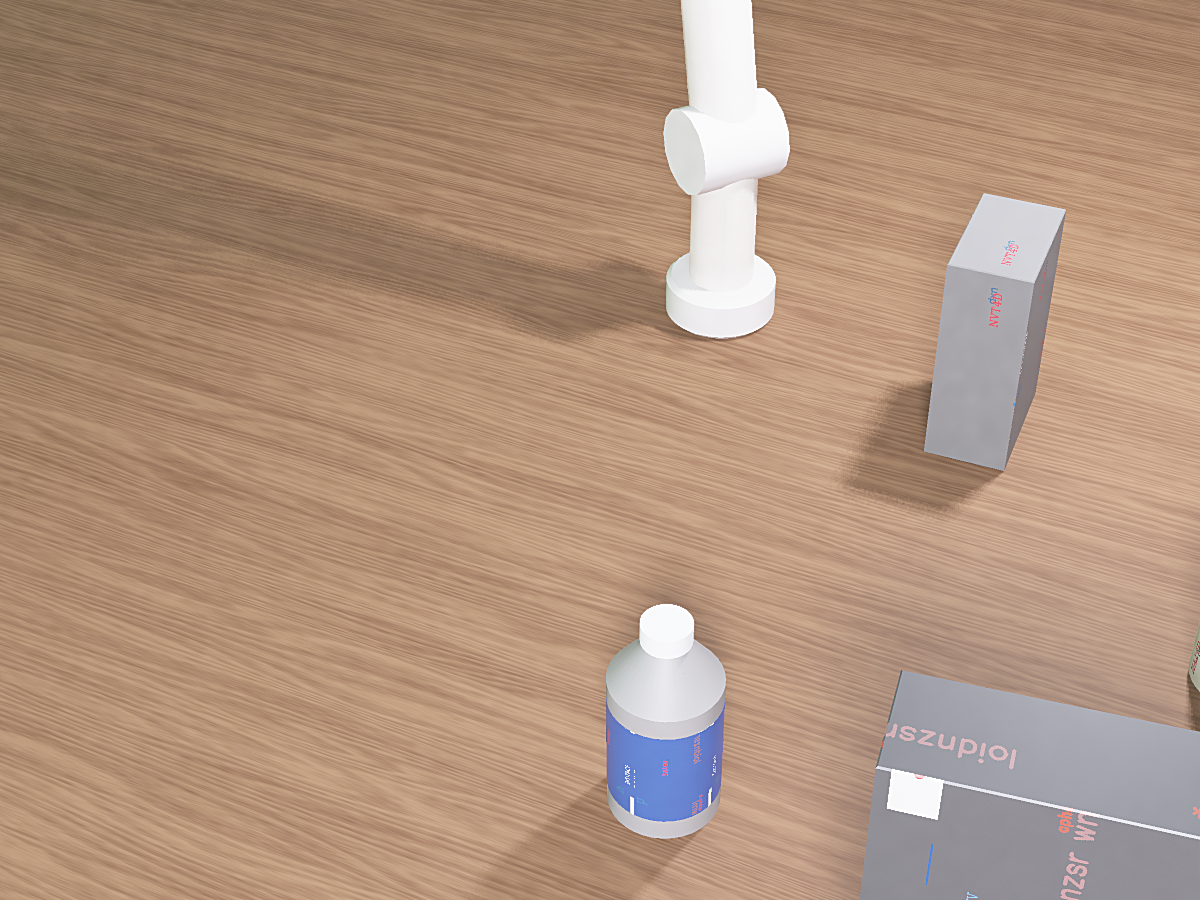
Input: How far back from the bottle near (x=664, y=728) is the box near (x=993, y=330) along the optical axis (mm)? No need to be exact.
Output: Relative to the camera, the box near (x=993, y=330) is deeper than the bottle near (x=664, y=728) by 251 mm.
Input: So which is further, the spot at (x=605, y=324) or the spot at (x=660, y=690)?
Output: Seen from the camera, of the spot at (x=605, y=324) and the spot at (x=660, y=690) the further one is the spot at (x=605, y=324).
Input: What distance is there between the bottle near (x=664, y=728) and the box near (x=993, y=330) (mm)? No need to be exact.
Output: Measured point to point, the bottle near (x=664, y=728) and the box near (x=993, y=330) are 417 mm apart.
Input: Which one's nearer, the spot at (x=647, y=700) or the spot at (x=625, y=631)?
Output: In this photo, of the spot at (x=647, y=700) and the spot at (x=625, y=631), the one closer to the camera is the spot at (x=647, y=700).
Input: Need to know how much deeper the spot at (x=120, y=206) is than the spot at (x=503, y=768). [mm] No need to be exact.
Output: The difference in camera distance, the spot at (x=120, y=206) minus the spot at (x=503, y=768), is 511 mm.
